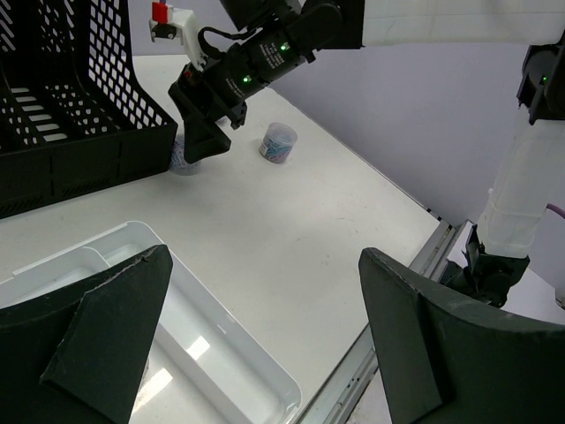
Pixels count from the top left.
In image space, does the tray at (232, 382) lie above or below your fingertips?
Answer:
The tray at (232, 382) appears below the fingertips in the camera image.
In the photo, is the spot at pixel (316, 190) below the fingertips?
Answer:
No.
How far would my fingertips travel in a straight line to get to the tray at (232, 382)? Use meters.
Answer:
Measured from the fingertips, the tray at (232, 382) is 0.264 meters away.
